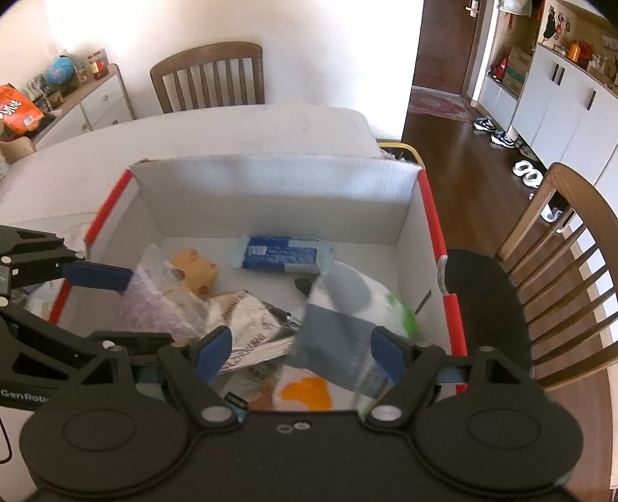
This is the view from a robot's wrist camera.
Need depth of the white worktop at column 240, row 128 from the camera.
(A) 46.1cm (B) 75.6cm
(A) 46.1cm
Estimate how far from the lens the spot at pixel column 112, row 75 is.
(A) 44.9cm (B) 164.0cm (C) 85.8cm
(C) 85.8cm
What's the depth to the spot at pixel column 313, row 423?
(A) 1.4cm (B) 2.8cm (C) 10.3cm (D) 5.3cm
(D) 5.3cm
how far away is the spot at pixel column 112, row 75 from the white worktop at column 240, row 128
(A) 102.1cm (B) 222.2cm
(A) 102.1cm
Is the camera closer to the spot at pixel column 338, row 268 than to the spot at pixel column 104, row 163?
(A) No (B) Yes
(B) Yes
What's the camera depth reading for the spot at pixel column 261, row 199?
(A) 55.3cm (B) 26.6cm
(B) 26.6cm
Estimate the distance that separates the spot at pixel column 261, row 199 and the spot at pixel column 338, row 268.
(A) 6.1cm (B) 41.5cm (C) 21.9cm (D) 11.6cm
(D) 11.6cm
Is the spot at pixel column 310, row 325 farther from the camera than the spot at pixel column 423, row 135, or is it the other way around?
(A) the spot at pixel column 310, row 325 (B) the spot at pixel column 423, row 135
(B) the spot at pixel column 423, row 135
